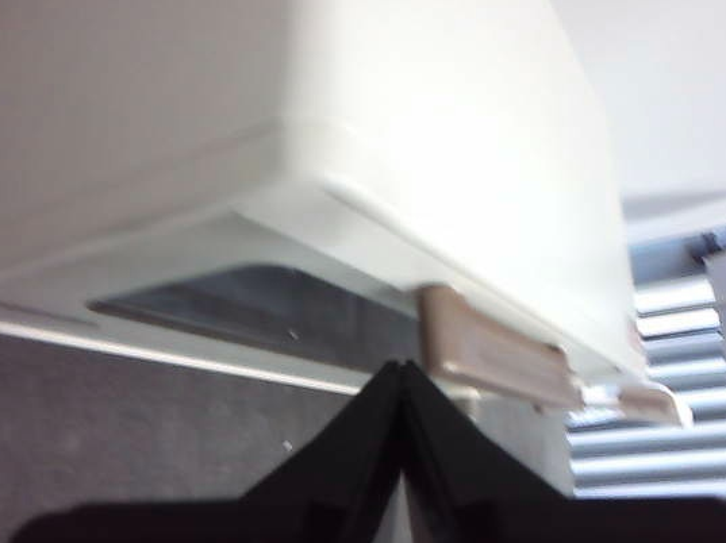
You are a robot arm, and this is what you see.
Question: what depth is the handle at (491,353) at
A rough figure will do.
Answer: About 208 millimeters

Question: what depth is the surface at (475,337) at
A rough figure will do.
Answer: About 200 millimeters

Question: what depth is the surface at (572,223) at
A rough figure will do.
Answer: About 298 millimeters

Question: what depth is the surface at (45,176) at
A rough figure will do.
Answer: About 165 millimeters

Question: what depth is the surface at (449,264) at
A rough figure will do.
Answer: About 178 millimeters

